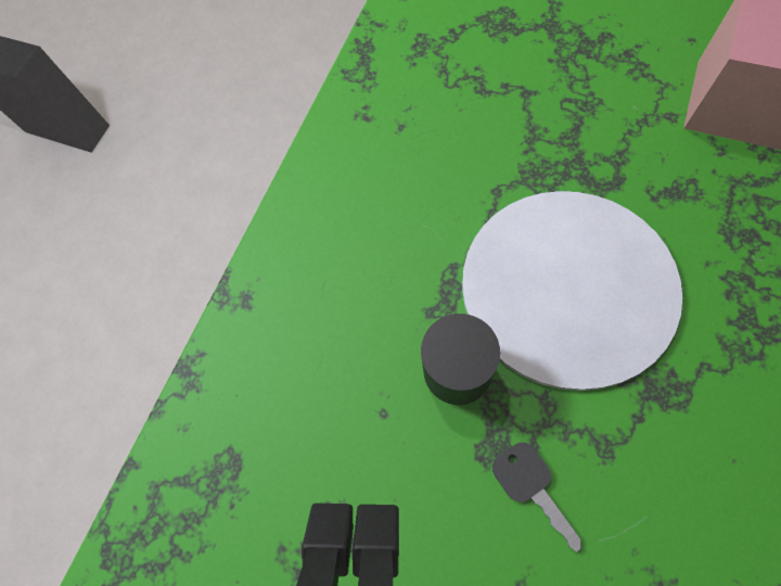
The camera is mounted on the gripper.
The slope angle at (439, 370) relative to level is 0°.
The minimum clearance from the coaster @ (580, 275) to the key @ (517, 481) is 2.8 cm.
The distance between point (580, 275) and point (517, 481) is 10.3 cm.
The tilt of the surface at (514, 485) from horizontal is 0°.
